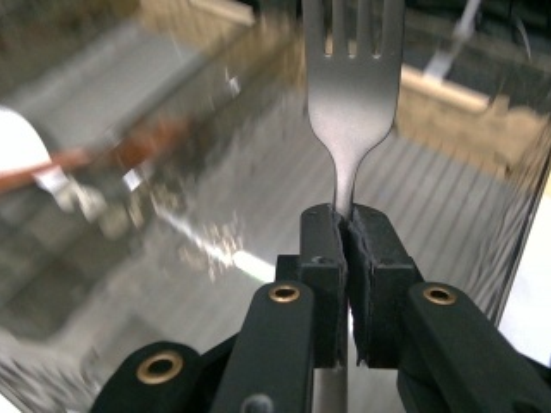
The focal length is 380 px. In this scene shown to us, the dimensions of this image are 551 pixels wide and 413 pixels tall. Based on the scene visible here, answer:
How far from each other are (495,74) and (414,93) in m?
0.05

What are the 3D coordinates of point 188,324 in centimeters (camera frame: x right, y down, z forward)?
(-4.7, 6.4, 20.7)

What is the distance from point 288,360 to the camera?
0.174 feet

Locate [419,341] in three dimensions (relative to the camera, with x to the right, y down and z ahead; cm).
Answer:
(2.4, 2.3, 6.1)

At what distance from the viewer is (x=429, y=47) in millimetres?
224

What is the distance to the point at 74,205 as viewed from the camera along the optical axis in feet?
0.78

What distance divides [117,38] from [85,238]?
193 millimetres

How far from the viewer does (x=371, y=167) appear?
254mm

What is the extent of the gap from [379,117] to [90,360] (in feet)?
0.63

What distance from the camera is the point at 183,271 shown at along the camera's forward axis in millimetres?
223

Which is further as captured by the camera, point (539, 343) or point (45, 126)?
point (45, 126)

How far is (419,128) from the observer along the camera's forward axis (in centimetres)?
26.3

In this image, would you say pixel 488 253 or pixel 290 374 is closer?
pixel 290 374

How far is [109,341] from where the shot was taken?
20.5 centimetres

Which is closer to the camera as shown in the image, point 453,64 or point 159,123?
point 159,123

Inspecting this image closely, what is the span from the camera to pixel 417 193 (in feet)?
0.79

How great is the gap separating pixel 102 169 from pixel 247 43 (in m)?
0.12
